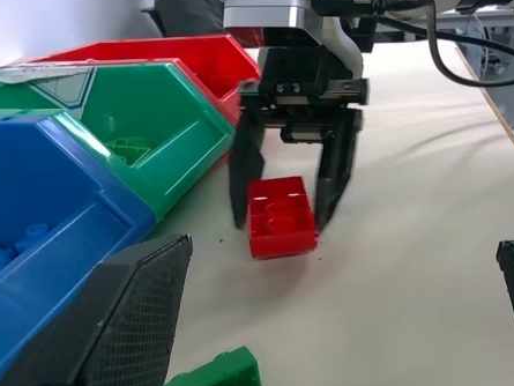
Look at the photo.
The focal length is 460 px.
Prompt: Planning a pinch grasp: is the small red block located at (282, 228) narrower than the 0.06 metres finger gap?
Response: yes

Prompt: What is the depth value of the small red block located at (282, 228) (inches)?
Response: 8.7 inches

